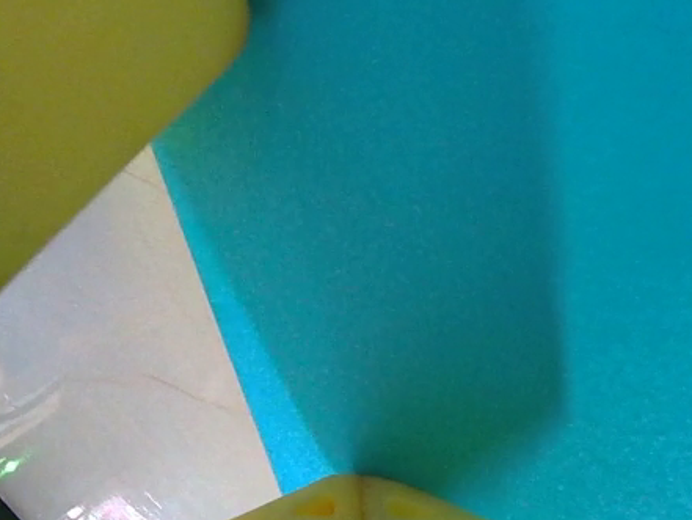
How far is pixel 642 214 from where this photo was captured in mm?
50

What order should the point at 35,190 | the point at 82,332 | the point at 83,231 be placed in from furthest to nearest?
the point at 82,332, the point at 83,231, the point at 35,190

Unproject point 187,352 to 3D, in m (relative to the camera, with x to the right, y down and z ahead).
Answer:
(-0.028, 0.016, 0.107)

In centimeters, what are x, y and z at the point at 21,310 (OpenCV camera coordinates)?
(-8.3, 1.3, 15.8)

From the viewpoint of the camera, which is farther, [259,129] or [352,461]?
[352,461]

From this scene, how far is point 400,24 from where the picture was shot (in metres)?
0.054

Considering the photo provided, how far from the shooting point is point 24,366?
182mm

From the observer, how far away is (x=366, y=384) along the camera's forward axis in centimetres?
8.1

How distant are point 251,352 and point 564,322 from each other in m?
0.050

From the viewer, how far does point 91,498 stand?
21.1cm

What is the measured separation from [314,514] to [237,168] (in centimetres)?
4.5

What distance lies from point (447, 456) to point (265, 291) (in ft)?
0.107

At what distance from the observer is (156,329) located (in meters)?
0.111

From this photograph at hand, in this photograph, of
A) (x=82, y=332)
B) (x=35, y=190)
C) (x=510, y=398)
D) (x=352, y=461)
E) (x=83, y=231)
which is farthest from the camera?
(x=82, y=332)

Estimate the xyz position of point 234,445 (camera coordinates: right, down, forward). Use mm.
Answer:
(-21, 34, 113)

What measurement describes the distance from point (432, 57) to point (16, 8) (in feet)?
0.104

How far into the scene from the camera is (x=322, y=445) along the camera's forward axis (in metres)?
0.094

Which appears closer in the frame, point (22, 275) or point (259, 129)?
point (259, 129)

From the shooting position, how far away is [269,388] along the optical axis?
0.312ft

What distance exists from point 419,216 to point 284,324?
3.0 cm

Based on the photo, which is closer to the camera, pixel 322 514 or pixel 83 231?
pixel 322 514

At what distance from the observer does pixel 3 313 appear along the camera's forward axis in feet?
0.560

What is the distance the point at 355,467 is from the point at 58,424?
134 millimetres
